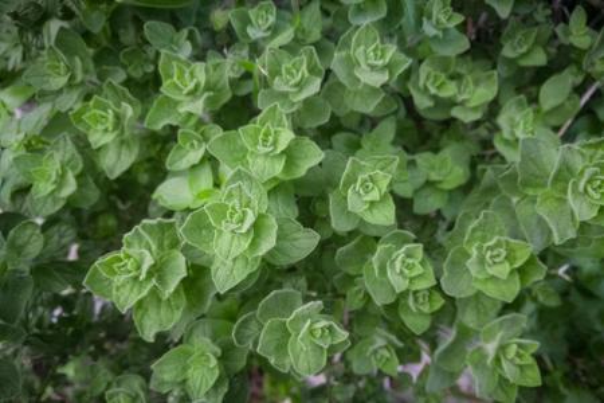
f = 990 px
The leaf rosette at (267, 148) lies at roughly 37 cm from the camera.
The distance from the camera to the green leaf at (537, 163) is 37 cm.
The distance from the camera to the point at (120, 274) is 36 cm.
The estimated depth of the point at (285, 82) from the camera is 39 cm.
